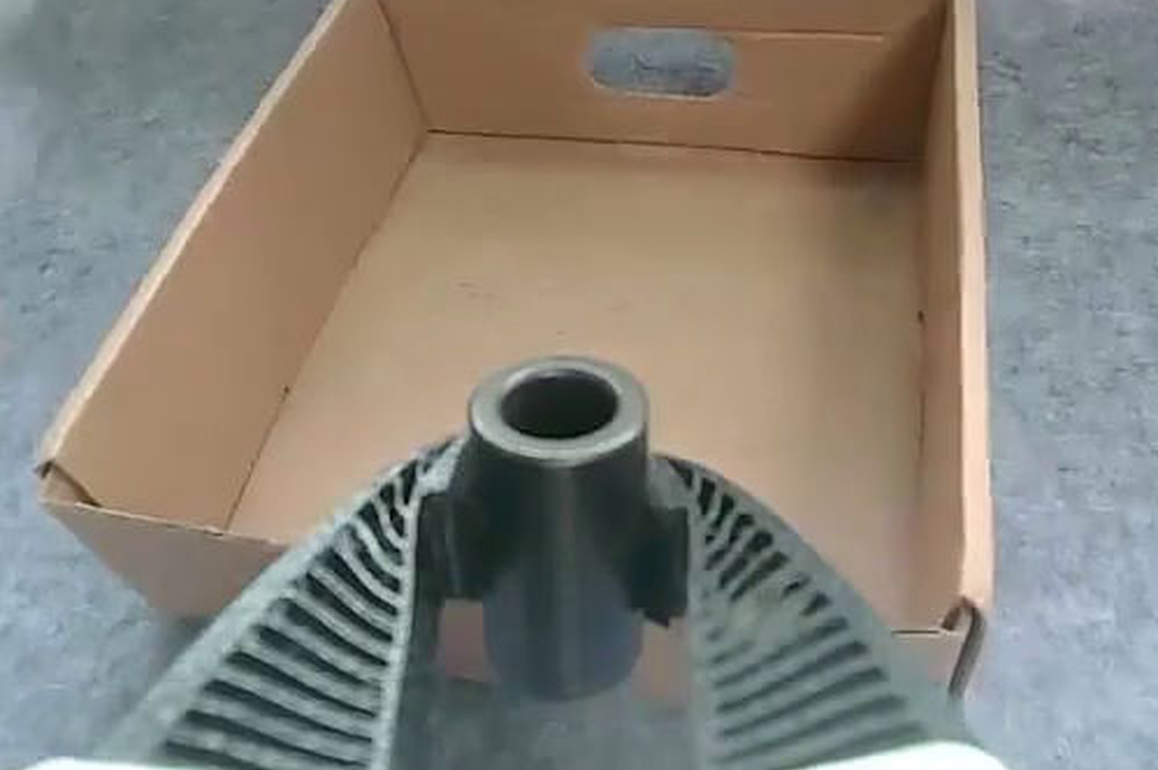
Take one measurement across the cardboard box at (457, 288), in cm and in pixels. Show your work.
Real span ≈ 18.5 cm
Opposite edges: (158, 259), (983, 339)
Span in pixels = √((983 - 158)² + (339 - 259)²) = 829 px
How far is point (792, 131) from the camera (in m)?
0.34
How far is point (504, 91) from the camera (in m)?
0.35
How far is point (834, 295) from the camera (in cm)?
30.8
